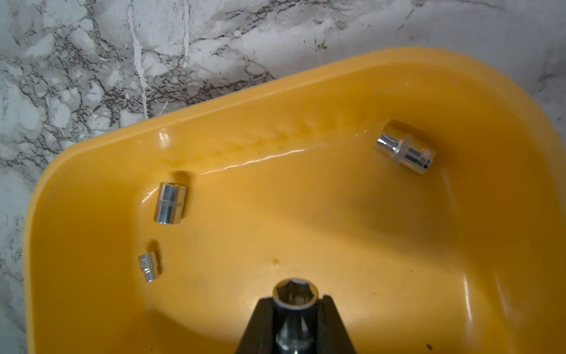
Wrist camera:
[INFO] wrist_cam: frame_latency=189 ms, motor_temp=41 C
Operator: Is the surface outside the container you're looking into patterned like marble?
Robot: Yes, the surface around it has a grey and white marble pattern.
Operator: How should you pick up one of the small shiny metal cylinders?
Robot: Grip it firmly across its sides so it doesn't roll or slip.
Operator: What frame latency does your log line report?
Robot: The log reports a frame latency of 189 ms.
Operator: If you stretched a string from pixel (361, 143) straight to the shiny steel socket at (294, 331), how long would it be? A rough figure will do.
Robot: 10 centimetres
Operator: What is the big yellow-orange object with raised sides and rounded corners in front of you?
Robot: It looks like a plastic tub or bin.
